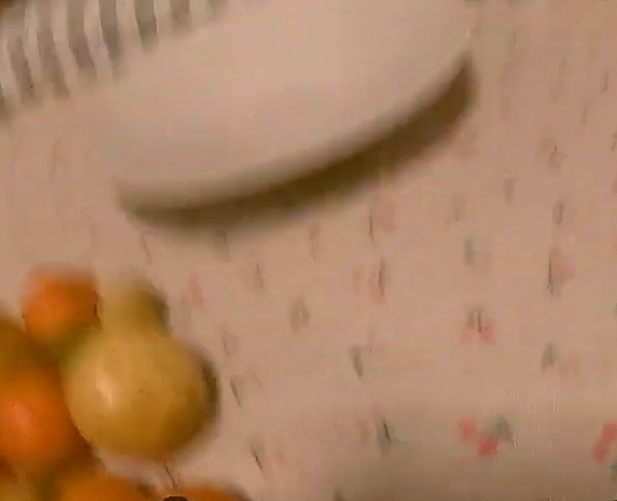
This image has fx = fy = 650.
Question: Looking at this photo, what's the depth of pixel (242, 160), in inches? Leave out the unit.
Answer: 14

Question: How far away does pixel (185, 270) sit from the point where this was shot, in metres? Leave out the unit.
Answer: 0.36

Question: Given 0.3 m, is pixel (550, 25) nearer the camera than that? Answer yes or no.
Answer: No.

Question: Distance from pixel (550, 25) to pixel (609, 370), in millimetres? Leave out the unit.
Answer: 272

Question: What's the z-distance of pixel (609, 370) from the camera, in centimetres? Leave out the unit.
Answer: 22

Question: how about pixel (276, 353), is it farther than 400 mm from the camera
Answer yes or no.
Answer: No.

